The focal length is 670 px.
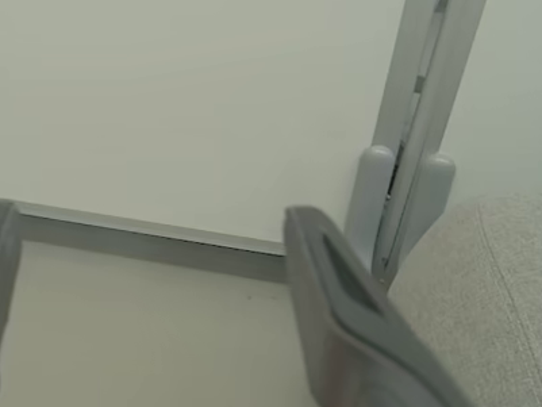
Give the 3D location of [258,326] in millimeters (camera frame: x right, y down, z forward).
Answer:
(-19, 157, 866)

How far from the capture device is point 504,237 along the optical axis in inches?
19.70

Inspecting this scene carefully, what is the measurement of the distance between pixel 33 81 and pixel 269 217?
1.155 ft

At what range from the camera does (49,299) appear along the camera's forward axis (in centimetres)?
84.0

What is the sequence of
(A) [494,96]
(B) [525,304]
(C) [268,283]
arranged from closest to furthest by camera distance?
(B) [525,304] → (A) [494,96] → (C) [268,283]

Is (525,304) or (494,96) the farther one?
(494,96)

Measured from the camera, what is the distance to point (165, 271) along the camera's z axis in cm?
93.3

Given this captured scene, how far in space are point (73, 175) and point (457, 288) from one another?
54.8cm

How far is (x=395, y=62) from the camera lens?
78.2 cm

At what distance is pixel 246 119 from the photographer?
818 millimetres

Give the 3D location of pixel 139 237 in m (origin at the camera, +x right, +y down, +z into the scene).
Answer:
(-0.198, 0.053, 0.992)

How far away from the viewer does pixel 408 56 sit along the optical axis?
2.556 feet

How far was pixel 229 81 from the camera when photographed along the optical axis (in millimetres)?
796

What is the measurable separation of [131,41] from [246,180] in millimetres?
229

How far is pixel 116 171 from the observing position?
85.9 centimetres

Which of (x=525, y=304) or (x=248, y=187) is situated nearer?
(x=525, y=304)

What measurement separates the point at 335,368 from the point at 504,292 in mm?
386

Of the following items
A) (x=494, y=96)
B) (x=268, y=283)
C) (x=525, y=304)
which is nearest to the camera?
(x=525, y=304)

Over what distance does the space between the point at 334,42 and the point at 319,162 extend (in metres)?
0.151

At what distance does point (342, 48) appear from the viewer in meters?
0.775

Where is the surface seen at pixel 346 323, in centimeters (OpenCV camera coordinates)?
(0.9, 1.5, 8.9)

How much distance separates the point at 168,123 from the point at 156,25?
0.414ft
